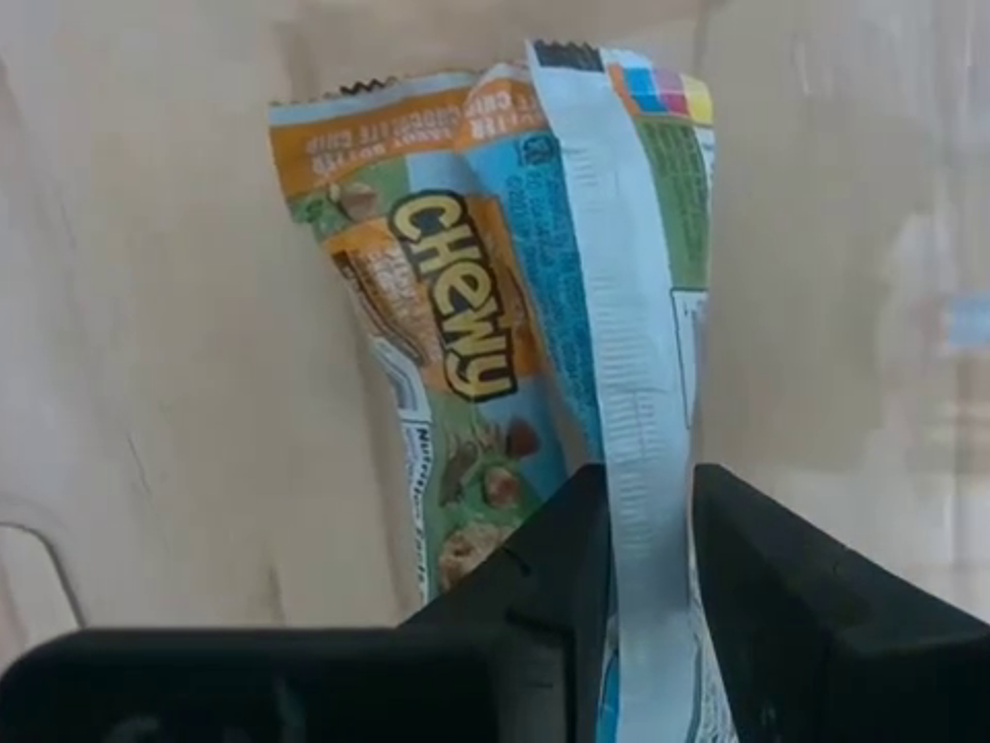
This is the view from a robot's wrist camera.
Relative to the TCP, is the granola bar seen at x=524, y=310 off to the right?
no
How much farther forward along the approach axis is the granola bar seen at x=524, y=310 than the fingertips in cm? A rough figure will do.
Roughly 1 cm ahead of the tips.
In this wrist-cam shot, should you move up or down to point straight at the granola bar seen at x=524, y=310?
It's up.
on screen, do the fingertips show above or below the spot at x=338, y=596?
In the photo, the fingertips are above the spot at x=338, y=596.
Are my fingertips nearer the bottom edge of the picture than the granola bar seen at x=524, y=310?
Yes.
